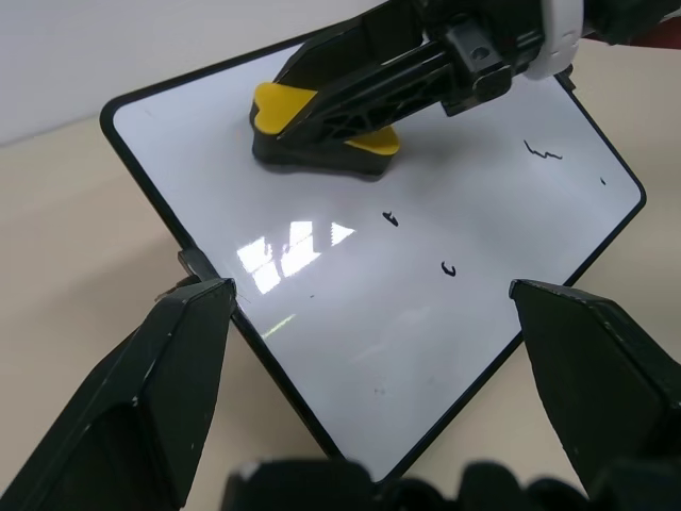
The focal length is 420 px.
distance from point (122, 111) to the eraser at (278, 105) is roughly 6.4 cm
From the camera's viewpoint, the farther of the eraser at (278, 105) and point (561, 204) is point (561, 204).
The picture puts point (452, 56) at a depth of 16.2 cm.
